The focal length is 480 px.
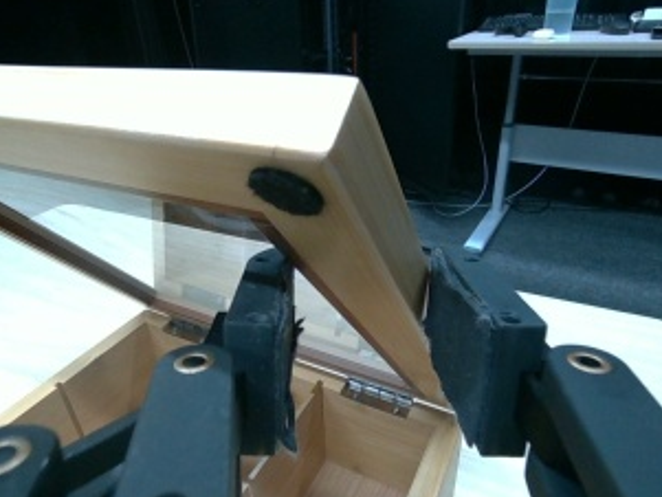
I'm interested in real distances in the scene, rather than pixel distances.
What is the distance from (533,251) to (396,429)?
62.86 inches

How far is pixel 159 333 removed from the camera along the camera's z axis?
0.318 meters

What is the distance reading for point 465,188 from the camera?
6.864 ft

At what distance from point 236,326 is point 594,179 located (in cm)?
227.1

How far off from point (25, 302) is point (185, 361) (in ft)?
1.655

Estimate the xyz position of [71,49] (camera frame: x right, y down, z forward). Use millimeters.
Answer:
(-737, -565, 1336)

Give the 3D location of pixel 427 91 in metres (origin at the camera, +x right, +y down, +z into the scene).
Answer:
(0.366, -0.596, 1.824)

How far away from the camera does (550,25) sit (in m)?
1.342

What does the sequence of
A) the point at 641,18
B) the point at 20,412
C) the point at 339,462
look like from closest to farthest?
the point at 20,412, the point at 339,462, the point at 641,18

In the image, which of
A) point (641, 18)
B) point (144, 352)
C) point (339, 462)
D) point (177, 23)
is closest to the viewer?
point (339, 462)

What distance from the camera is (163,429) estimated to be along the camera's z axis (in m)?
0.055

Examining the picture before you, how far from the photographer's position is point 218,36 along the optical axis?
5.254 feet

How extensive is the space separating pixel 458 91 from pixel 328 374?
1746 millimetres

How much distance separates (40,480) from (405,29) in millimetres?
1932

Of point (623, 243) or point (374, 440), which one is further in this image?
point (623, 243)

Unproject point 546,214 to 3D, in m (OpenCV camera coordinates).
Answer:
(0.866, -0.137, 1.939)

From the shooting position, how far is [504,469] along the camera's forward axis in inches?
11.87

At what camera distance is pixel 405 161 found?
2025mm

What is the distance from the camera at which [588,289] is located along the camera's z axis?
1485 millimetres

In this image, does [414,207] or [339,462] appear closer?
[339,462]

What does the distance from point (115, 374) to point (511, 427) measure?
28.8 centimetres

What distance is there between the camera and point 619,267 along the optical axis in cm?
159.1

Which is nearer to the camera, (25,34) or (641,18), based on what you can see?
(25,34)
